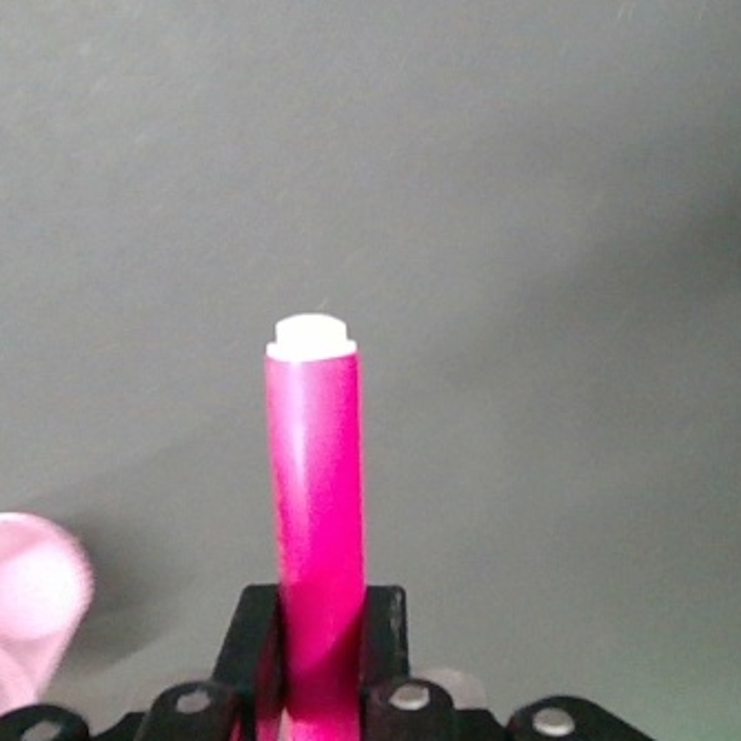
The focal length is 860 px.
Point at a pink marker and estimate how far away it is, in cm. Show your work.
Pixel: (311, 367)
Edges: (283, 594), (363, 592)
Span in pixels = sqrt((363 - 283)^2 + (594 - 592)^2) = 80 px
True span: about 1.3 cm
Distance = focal length * true span / span in pixels = 860 * 1.3 / 80 = 14.0 cm
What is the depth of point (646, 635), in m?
0.488
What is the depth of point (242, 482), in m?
0.456
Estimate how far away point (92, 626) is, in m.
0.490
